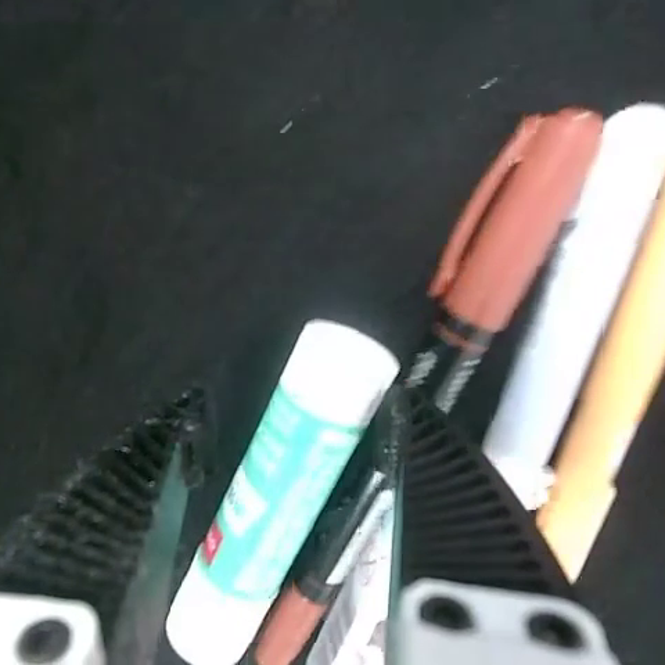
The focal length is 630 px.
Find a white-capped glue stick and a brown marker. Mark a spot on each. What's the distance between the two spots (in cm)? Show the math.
White-capped glue stick: pixel (340, 373), depth ≈ 11.5 cm
Brown marker: pixel (489, 262), depth ≈ 11.6 cm
Gap in the image plane ≈ 3.4 cm
Depth gap = 11.6 - 11.5 = 0.1 cm
Total distance = sqrt(gap in the image plane^2 + depth gap^2) = sqrt(3.4^2 + 0.1^2) = 3.4 cm
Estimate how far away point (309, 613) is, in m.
0.147
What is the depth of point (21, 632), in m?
0.071
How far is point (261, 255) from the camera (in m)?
0.124
